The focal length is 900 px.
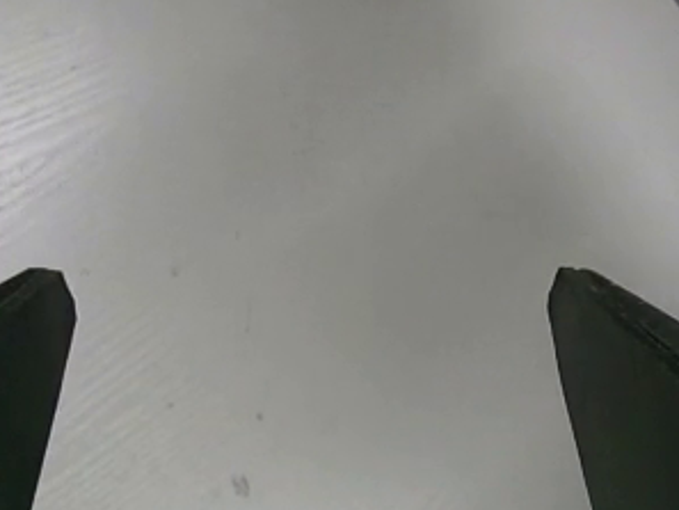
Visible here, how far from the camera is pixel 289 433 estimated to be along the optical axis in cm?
35.0

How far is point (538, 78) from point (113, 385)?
30.4cm

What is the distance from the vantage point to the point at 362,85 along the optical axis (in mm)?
429

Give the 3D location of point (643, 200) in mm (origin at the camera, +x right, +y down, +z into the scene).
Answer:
(177, -32, 517)

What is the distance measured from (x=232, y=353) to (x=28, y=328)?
0.218m

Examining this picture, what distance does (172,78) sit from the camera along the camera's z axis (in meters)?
0.373

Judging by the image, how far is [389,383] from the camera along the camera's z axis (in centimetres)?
38.2

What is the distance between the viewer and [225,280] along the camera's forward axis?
0.356 metres

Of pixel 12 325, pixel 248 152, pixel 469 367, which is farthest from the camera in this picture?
pixel 469 367

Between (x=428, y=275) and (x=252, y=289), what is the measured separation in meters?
0.091

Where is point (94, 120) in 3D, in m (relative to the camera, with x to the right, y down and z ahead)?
(-0.096, -0.053, 0.347)

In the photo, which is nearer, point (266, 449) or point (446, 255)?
point (266, 449)

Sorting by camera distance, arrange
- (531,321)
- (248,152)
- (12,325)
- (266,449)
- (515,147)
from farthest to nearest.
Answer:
(515,147) > (531,321) > (248,152) > (266,449) > (12,325)

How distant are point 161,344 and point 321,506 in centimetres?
8.7

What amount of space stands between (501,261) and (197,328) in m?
0.166

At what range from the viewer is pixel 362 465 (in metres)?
0.362

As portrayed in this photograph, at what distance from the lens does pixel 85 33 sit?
1.174ft

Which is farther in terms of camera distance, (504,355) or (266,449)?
(504,355)

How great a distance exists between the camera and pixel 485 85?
18.79 inches

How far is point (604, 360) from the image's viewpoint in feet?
0.399

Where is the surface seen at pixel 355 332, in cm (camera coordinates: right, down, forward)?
(0.7, 3.2, 38.1)

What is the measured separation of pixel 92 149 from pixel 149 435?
0.362 feet

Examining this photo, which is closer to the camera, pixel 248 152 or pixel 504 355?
pixel 248 152
